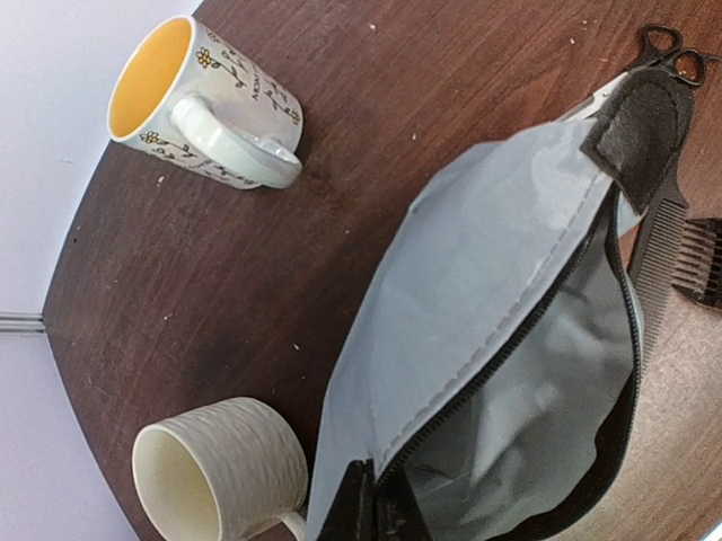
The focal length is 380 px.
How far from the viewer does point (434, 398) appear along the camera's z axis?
0.249 ft

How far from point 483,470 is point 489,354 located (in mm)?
131

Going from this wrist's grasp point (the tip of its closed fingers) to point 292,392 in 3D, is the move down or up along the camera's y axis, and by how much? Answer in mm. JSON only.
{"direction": "down", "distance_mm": 25}

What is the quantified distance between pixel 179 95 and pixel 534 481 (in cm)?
26.7

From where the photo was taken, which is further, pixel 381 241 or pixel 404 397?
pixel 381 241

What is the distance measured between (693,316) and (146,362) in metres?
0.441

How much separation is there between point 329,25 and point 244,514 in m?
0.365

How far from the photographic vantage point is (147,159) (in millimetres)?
359

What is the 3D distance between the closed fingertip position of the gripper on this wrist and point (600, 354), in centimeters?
11.7

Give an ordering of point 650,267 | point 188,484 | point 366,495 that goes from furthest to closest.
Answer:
point 188,484 → point 650,267 → point 366,495

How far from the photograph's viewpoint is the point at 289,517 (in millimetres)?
226

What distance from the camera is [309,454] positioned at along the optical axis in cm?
24.4

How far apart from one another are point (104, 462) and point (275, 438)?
338 millimetres

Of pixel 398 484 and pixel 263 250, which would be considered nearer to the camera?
pixel 398 484

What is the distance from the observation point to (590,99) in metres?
0.187

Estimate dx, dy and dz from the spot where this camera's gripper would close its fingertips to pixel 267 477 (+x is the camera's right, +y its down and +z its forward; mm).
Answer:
(-64, 66, 112)

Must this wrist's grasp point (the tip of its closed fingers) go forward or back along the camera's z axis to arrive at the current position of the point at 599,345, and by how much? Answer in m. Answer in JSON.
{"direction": "forward", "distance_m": 0.055}

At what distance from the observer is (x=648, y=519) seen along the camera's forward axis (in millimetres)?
153

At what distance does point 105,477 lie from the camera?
36.7 centimetres

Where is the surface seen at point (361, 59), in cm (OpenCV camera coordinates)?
(-0.7, -16.9, 25.5)

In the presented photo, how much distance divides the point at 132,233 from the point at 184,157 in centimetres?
20.8

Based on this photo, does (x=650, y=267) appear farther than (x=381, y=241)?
No

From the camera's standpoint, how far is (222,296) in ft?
0.942

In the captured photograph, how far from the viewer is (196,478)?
0.751 ft

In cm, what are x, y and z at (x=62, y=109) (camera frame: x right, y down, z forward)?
(-40.3, -22.4, 34.7)

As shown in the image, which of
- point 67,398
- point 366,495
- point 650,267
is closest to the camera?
point 366,495

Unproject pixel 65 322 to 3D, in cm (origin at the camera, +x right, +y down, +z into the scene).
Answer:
(-44.1, 6.0, 42.6)
